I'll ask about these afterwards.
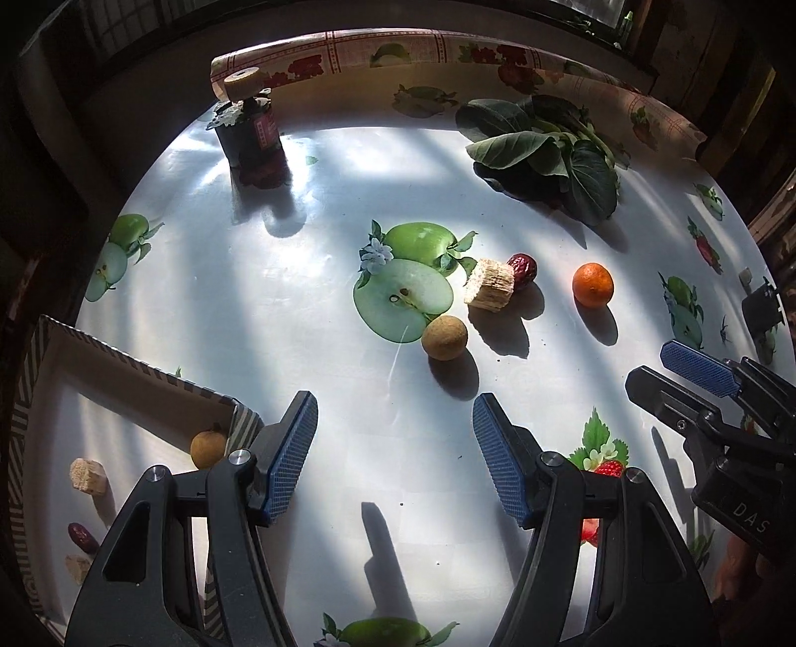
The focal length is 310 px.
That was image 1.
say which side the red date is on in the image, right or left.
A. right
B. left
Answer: A. right
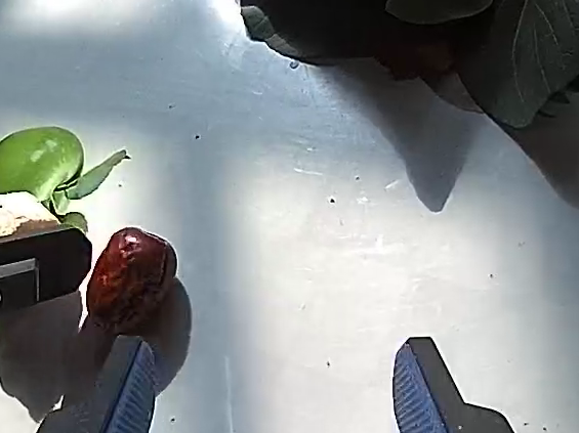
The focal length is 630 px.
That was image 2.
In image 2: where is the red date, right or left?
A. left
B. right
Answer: A. left
